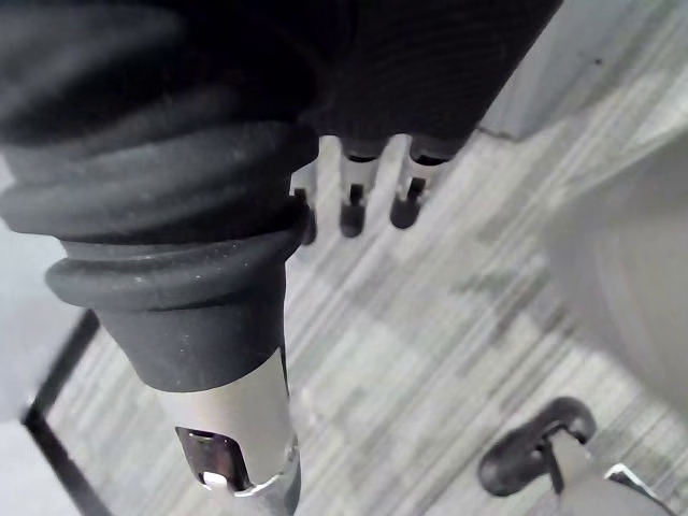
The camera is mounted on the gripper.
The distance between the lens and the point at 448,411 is 55.8 centimeters.
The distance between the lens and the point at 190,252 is 5.1 centimeters.
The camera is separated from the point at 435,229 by 58.4 centimeters.
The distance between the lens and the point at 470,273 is 56.0 centimeters.
